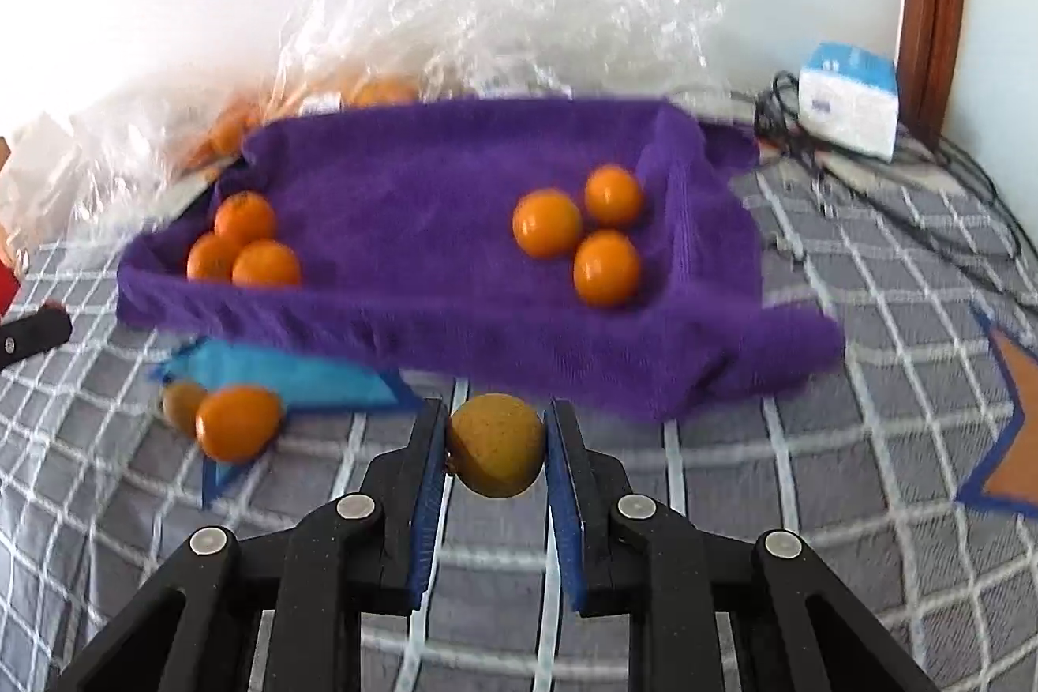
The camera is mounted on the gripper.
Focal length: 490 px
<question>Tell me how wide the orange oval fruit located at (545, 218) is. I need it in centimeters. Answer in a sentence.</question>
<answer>The orange oval fruit located at (545, 218) is roughly 3.5 cm across.</answer>
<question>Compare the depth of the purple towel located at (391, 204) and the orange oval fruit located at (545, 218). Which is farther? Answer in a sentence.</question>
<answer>Measured from the camera, the farther of the purple towel located at (391, 204) and the orange oval fruit located at (545, 218) is the purple towel.</answer>
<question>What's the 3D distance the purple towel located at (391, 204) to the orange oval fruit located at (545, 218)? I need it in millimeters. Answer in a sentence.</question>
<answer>Measured point to point, the purple towel located at (391, 204) and the orange oval fruit located at (545, 218) are 117 mm apart.</answer>
